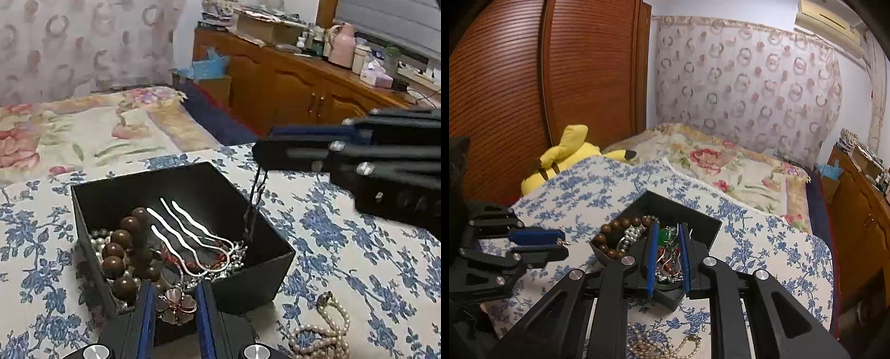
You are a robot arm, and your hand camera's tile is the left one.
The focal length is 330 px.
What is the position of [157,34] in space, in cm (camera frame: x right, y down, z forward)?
(-39.4, -97.5, 203.1)

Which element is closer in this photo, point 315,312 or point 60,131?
point 315,312

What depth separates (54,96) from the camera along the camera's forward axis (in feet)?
6.146

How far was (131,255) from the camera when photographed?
231mm

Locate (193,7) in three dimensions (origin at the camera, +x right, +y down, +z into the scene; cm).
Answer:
(-15.4, -123.3, 212.0)

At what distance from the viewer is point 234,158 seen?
1.460ft

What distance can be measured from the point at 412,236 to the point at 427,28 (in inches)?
62.60

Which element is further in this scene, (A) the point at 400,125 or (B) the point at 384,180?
(A) the point at 400,125

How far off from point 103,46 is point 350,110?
1.505 metres

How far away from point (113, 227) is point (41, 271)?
7.5 cm

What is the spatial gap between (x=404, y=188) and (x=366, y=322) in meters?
0.199

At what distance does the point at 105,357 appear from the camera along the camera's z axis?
70 mm

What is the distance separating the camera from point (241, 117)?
2.020 meters

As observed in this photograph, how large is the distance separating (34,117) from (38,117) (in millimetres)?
22

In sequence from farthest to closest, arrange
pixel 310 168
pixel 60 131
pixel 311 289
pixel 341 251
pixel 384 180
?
1. pixel 60 131
2. pixel 341 251
3. pixel 311 289
4. pixel 310 168
5. pixel 384 180

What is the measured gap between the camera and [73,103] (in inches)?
49.27

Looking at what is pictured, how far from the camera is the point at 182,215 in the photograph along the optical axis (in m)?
0.302

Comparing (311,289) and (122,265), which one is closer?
(122,265)

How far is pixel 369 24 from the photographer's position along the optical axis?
1652 mm

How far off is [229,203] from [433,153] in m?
0.190

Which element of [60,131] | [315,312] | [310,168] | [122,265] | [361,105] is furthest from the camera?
[361,105]

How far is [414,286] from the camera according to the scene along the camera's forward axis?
0.292 metres

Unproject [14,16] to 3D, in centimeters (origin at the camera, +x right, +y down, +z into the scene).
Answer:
(-114.2, -98.1, 146.5)
